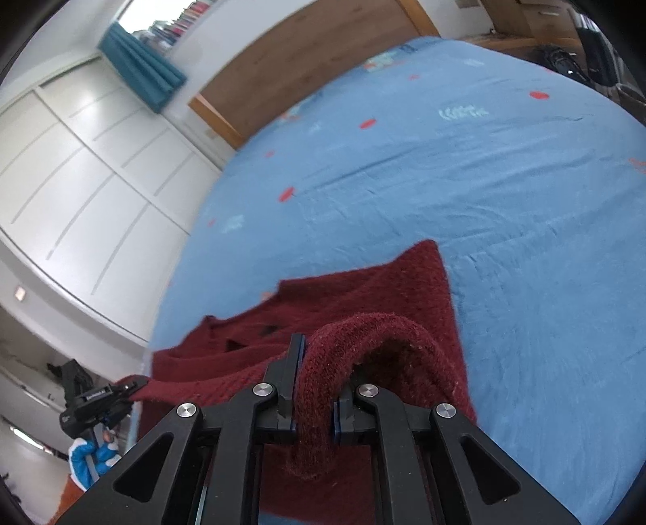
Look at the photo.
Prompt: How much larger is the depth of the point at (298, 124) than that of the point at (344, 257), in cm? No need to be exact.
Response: 55 cm

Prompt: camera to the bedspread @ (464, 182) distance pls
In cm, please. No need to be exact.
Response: 24 cm

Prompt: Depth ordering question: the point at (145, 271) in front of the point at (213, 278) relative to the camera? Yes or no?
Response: no

